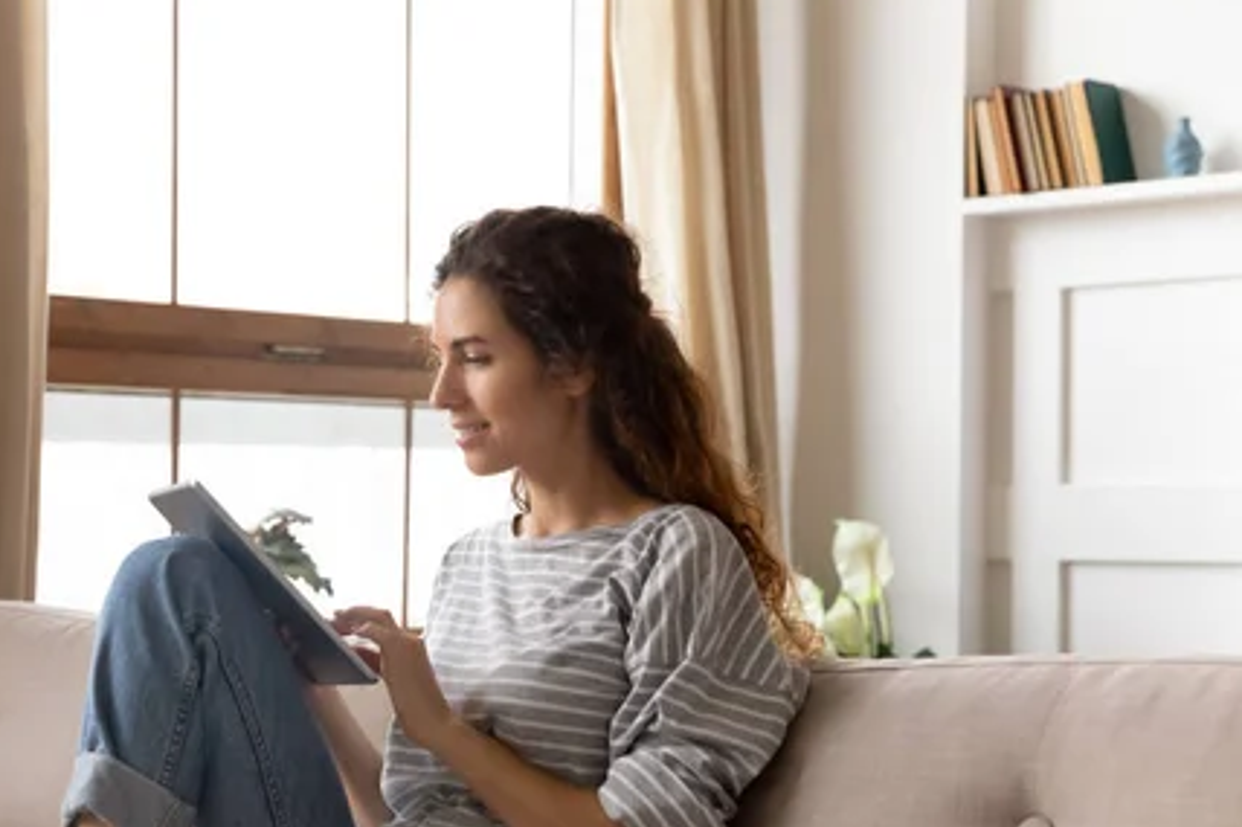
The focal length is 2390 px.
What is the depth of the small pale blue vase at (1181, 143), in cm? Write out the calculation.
Edges: (1183, 116), (1183, 177)
Real size ≈ 10.7 cm
Size in pixels = 177 - 116 = 61 px
Distance from the camera = focal length · real size / size in pixels = 2390 · 10.7 / 61 = 419.2 cm
